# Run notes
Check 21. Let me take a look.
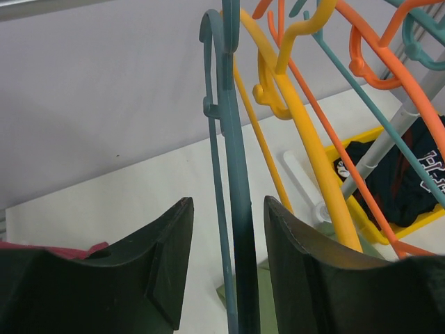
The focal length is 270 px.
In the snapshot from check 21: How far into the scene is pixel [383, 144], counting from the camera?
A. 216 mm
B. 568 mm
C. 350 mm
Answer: C
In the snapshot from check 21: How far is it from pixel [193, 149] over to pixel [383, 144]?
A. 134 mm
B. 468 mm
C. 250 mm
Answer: B
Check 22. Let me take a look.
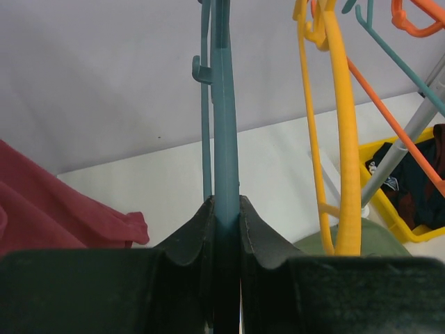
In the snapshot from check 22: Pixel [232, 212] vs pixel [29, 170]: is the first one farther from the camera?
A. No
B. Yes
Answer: A
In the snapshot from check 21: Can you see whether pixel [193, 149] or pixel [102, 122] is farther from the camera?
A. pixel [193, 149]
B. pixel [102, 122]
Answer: A
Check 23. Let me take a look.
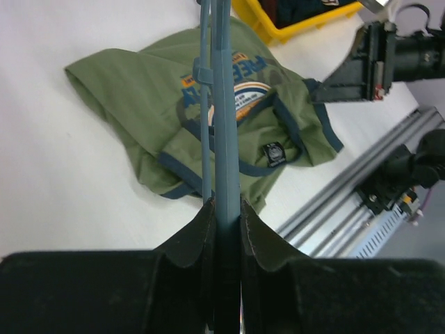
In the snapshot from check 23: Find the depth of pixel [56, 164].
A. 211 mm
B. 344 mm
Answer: B
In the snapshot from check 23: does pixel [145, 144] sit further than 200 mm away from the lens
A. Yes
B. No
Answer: A
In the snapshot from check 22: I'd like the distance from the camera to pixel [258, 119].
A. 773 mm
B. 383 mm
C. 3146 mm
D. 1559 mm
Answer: A
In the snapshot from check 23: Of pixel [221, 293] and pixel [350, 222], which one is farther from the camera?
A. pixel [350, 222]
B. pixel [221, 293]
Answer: A
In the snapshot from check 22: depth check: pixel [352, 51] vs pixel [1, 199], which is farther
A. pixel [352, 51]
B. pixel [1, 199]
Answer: A
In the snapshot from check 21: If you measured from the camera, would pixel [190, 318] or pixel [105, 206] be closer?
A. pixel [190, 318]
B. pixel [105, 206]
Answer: A
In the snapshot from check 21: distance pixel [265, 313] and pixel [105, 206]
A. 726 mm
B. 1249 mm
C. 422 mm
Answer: C
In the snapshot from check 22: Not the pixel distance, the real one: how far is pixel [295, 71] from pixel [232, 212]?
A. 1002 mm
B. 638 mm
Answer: B
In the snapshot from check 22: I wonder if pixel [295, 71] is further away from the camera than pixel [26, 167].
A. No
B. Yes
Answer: B
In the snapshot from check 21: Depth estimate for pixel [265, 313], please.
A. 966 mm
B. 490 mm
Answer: B
